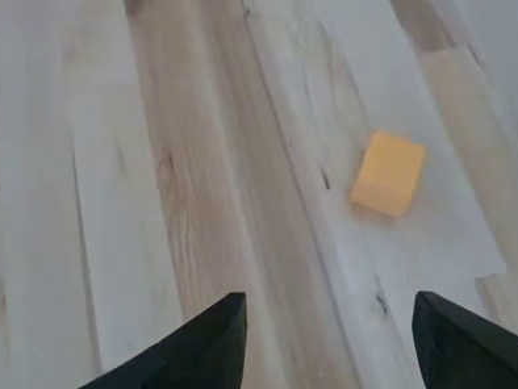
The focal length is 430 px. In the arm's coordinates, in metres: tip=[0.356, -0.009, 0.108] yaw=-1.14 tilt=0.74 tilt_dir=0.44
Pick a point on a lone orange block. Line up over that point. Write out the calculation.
Lone orange block: at (388, 171)
Going straight down, the gripper lands at: (312, 360)
Error right in the image ≈ 0.038 m
Error up in the image ≈ 0.087 m
Image right, in the arm's axes = (cos(yaw), sin(yaw)) = (cos(-1.14), sin(-1.14)) = (0.418, -0.909)
Image up, in the arm's axes = (-sin(yaw), cos(yaw)) = (0.909, 0.418)
Move = error right × image right + error up × image up = 0.038 × (0.418, -0.909) + 0.087 × (0.909, 0.418) = (0.095, 0.002) m
Goal = tip + move = (0.356, -0.009) + (0.095, 0.002) = (0.451, -0.007) m
Distance to move = √(0.095² + 0.002²) = 0.095 m
Lined up to begin with (within 0.02 m)? 0.095 ≥ 0.02, so no
